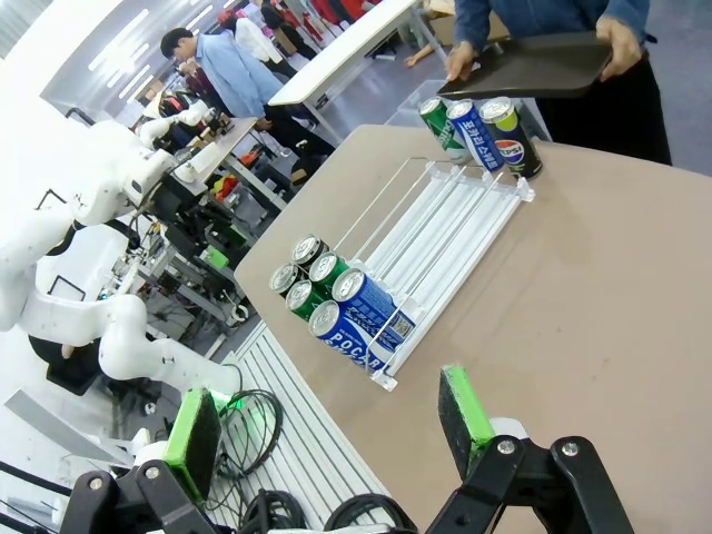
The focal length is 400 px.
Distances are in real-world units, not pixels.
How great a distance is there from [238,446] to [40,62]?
4339 millimetres

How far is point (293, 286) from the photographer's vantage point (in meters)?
0.628

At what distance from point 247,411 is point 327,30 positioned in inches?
202.97

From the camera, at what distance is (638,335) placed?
37.9cm

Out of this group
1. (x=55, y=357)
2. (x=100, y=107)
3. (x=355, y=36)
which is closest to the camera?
(x=355, y=36)

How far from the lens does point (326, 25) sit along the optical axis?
4.478 meters

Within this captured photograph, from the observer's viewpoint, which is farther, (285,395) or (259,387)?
(259,387)

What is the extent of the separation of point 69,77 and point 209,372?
14.410ft

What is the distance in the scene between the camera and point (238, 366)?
111.4cm

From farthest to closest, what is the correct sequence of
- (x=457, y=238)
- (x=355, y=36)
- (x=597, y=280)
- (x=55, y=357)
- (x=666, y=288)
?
(x=55, y=357), (x=355, y=36), (x=457, y=238), (x=597, y=280), (x=666, y=288)

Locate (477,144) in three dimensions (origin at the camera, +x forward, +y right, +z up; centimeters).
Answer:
(64.3, 20.5, 22.4)

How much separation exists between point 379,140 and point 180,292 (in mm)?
2136

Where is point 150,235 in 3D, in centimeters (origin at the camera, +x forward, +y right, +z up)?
(274.6, -153.2, 30.5)

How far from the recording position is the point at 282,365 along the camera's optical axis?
39.39 inches

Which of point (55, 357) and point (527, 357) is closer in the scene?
point (527, 357)

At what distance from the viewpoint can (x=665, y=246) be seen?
1.325 ft

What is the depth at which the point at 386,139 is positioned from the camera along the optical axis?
1014 mm

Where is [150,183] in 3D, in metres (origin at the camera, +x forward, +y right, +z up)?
(0.546, -0.310, 0.140)

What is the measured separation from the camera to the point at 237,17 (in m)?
3.662

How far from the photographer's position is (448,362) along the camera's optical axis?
53.2 centimetres

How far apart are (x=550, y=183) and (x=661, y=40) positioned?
2.380 meters

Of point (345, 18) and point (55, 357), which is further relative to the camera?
point (345, 18)

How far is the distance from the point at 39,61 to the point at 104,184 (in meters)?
4.139
